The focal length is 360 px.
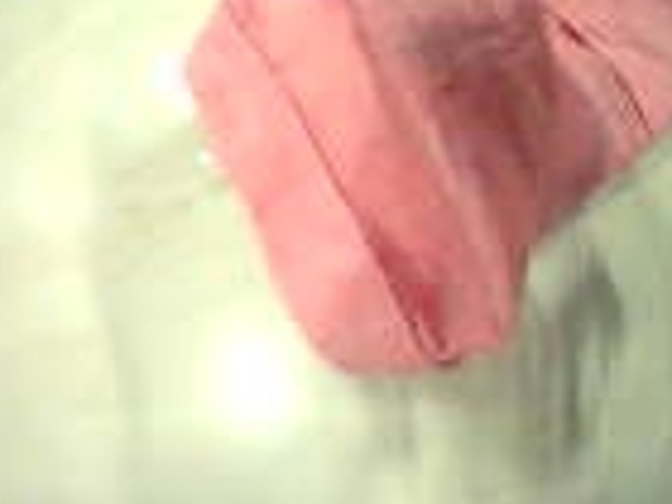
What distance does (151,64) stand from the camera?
0.557 feet

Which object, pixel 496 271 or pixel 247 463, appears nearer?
pixel 496 271

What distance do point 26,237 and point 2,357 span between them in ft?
0.309

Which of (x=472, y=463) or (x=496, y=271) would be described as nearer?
(x=496, y=271)

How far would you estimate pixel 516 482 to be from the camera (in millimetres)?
148

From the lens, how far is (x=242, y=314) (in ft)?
0.524

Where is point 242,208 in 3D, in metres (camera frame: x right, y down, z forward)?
(-0.042, -0.021, 0.162)

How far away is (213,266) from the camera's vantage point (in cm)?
16.2

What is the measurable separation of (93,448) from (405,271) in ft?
0.667

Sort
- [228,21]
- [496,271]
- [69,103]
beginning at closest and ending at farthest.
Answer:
1. [496,271]
2. [228,21]
3. [69,103]

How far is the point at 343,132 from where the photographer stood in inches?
5.53

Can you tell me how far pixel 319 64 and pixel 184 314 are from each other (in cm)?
12.9

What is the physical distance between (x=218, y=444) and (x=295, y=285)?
0.321ft

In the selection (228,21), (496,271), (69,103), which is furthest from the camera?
(69,103)

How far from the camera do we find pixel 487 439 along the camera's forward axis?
0.151 meters

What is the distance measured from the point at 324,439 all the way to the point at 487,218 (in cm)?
11.8

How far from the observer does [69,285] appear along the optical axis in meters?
0.168

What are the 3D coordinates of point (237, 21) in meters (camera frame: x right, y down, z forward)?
(-0.037, -0.108, 0.150)

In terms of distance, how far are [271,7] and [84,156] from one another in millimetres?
130

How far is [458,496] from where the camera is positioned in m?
0.150

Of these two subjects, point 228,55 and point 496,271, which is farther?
point 228,55

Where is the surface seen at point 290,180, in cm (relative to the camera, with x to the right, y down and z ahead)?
(-1.6, -2.7, 13.6)

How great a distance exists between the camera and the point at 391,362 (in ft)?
0.379
